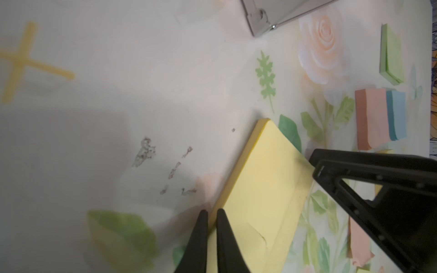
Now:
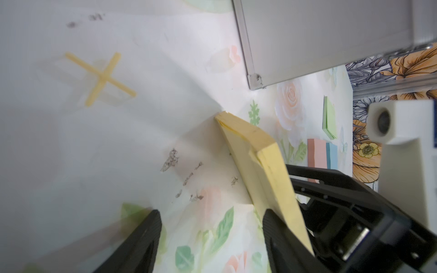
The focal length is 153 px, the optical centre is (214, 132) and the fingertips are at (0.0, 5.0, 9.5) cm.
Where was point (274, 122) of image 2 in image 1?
[298, 77]
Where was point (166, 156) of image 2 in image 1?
[137, 148]
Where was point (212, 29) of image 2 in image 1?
out of view
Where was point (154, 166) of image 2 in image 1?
[123, 162]
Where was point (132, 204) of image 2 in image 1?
[101, 210]
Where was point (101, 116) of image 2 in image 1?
[32, 111]
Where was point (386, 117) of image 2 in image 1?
out of view
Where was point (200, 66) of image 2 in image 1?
[166, 18]
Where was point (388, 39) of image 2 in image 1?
out of view
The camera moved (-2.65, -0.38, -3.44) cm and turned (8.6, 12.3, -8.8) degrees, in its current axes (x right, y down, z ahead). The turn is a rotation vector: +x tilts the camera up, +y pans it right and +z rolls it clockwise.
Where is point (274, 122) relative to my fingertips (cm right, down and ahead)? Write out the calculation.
Same point in image 1: (298, 77)
Lens distortion: small
With the camera's turn undone = (298, 77) rotated by (-8.6, -12.3, 8.8) degrees = (262, 115)
Shift in x = 262 − 274 = -12 px
Pixels from centre = 262 − 214 = 48 px
Depth = (focal length × move right − pixels from centre × move ahead) ÷ shift = (153 × (-2.65) − 48 × (-3.44)) ÷ (-12) = (-405.45 − (-165.12)) ÷ (-12) = -240.33 ÷ (-12) = 20.0 cm
Right of the camera ≈ 7.9 cm
Down from the camera ≈ -1.1 cm
Offset = (right, down, depth) − fingertips = (7.9, -1.1, 20.0) − (0.0, 5.0, 9.5) = (7.9, -6.1, 10.5) cm
Would closing now pinch that exact spot? no
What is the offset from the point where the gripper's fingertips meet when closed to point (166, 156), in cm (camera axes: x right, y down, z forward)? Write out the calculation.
Same point in image 1: (137, 148)
Lens distortion: small
With the camera's turn undone = (137, 148) rotated by (-8.6, -12.3, 8.8) degrees = (84, 159)
Shift in x = 84 − 166 = -82 px
Pixels from centre = 84 − 214 = -130 px
Depth = (focal length × move right − pixels from centre × move ahead) ÷ shift = (153 × (-2.65) − (-130) × (-3.44)) ÷ (-82) = (-405.45 − 447.2) ÷ (-82) = -852.65 ÷ (-82) = 10.4 cm
Right of the camera = (x − centre x) × depth ÷ focal length = (166 − 214) × 10.4 ÷ 153 = -3.3 cm
Down from the camera = (y − centre y) × depth ÷ focal length = (156 − 132) × 10.4 ÷ 153 = 1.6 cm
Offset = (right, down, depth) − fingertips = (-3.3, 1.6, 10.4) − (0.0, 5.0, 9.5) = (-3.3, -3.4, 0.9) cm
Would closing now pinch that exact spot? no
